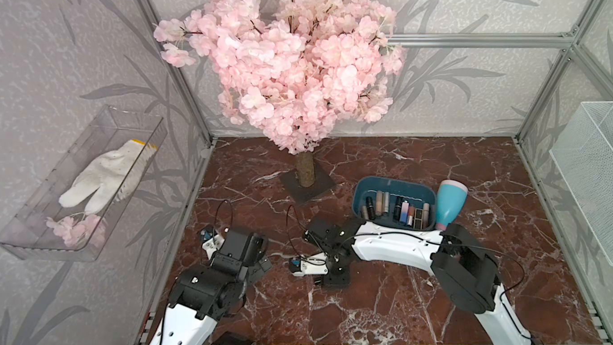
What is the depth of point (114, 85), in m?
0.79
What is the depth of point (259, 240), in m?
0.59
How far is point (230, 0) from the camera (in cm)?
49.8
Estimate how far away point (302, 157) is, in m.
0.96
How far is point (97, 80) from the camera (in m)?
0.75
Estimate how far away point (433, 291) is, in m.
0.87
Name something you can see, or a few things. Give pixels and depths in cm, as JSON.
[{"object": "pink flower sprig", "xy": [83, 231], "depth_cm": 60.9}, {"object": "white work glove", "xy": [110, 176], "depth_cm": 68.6}, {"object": "pink cherry blossom tree", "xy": [325, 57], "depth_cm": 67.5}]
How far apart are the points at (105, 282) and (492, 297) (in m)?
0.84
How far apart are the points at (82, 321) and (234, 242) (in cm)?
45.1
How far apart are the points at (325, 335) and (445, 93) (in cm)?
84.1
